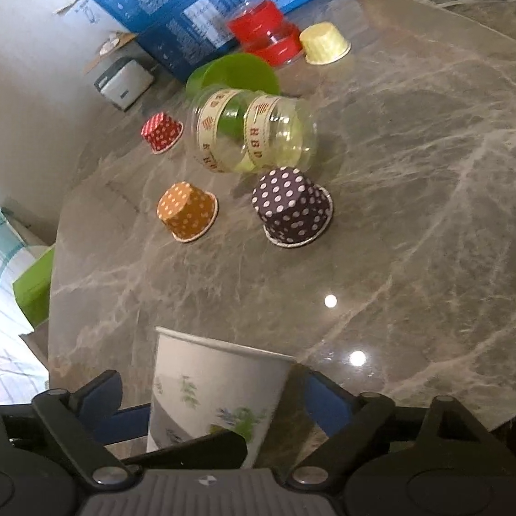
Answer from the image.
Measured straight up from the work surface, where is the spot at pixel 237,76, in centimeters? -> 5.2 centimeters
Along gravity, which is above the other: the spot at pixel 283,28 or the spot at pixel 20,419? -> The spot at pixel 20,419
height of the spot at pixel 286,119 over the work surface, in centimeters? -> 4.5 centimeters
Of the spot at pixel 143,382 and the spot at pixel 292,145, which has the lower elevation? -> The spot at pixel 143,382
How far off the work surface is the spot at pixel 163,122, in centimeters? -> 2.6 centimeters
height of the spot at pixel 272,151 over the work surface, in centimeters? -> 3.7 centimeters
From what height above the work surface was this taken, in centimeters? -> 17.5 centimeters
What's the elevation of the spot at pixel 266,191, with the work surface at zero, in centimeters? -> 3.0 centimeters
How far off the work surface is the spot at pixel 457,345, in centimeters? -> 0.0 centimeters
